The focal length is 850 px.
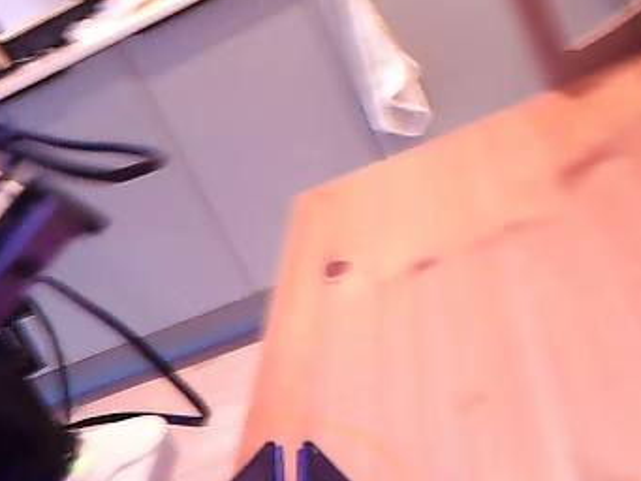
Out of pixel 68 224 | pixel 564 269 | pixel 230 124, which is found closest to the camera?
pixel 68 224

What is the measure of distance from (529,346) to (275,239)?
1.824 m

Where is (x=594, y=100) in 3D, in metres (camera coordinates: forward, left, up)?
(0.743, -0.231, 0.118)

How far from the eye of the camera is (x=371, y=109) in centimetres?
204.4

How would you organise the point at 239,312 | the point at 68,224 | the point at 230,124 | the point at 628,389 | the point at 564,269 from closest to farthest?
the point at 68,224 < the point at 628,389 < the point at 564,269 < the point at 230,124 < the point at 239,312

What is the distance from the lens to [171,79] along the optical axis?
2.121 metres

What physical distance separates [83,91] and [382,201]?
5.248 feet

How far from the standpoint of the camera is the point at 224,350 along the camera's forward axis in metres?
2.425

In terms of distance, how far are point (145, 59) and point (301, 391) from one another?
173.0 cm

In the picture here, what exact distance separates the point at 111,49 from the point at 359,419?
182.3 cm

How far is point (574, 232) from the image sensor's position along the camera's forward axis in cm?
55.5

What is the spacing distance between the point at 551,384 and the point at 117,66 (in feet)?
6.164

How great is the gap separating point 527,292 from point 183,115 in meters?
1.742

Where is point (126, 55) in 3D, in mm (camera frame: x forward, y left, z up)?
(2111, 479, 457)

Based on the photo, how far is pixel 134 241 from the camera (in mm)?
2332

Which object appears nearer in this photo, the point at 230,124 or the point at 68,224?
the point at 68,224

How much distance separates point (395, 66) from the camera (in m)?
1.962

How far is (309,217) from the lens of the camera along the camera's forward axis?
0.792 metres

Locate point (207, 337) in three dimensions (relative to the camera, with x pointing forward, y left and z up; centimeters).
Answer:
(242.9, 32.6, -27.9)

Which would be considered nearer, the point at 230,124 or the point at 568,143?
the point at 568,143

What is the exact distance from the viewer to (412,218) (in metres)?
0.685

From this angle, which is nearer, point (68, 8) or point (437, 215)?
point (437, 215)

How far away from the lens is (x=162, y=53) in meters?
2.096
